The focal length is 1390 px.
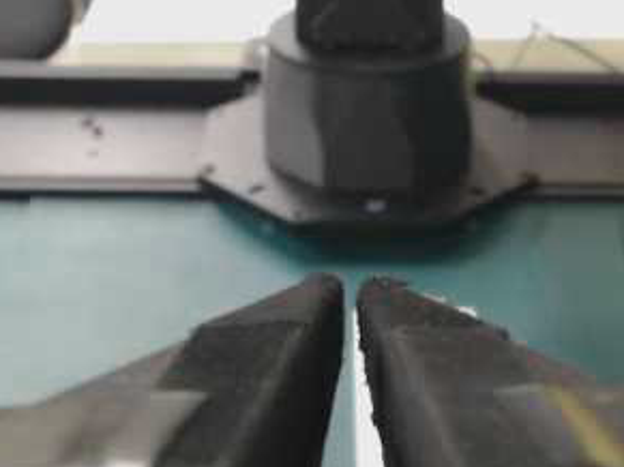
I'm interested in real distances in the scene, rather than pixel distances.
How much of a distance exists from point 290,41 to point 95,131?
0.687 feet

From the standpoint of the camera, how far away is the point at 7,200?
32.04 inches

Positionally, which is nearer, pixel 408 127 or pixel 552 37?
pixel 408 127

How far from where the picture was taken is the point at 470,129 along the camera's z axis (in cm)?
77.9

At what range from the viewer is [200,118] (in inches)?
35.82

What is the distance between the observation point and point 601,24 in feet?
3.58

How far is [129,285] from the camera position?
73.3 centimetres

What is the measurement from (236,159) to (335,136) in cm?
9.3

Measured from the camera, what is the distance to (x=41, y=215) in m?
0.80

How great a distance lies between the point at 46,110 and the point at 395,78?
0.30m

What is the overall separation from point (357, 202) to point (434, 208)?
42mm

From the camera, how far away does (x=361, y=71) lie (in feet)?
2.31

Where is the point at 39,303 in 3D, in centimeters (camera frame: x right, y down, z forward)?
(-13.9, 3.6, 71.8)

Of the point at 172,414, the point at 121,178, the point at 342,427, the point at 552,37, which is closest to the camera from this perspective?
the point at 172,414

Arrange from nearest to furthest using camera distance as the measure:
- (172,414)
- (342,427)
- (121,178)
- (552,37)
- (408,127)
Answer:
1. (172,414)
2. (342,427)
3. (408,127)
4. (121,178)
5. (552,37)

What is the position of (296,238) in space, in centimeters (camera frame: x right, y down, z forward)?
(-0.8, 0.3, 77.3)

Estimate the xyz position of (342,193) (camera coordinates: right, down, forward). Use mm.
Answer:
(16, -21, 755)

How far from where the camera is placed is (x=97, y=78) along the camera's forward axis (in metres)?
0.92

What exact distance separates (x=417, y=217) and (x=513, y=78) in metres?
0.21

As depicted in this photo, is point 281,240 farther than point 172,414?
Yes

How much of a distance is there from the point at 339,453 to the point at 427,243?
0.19m

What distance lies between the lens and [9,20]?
5.330 feet

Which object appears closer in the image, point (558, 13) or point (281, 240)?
point (281, 240)
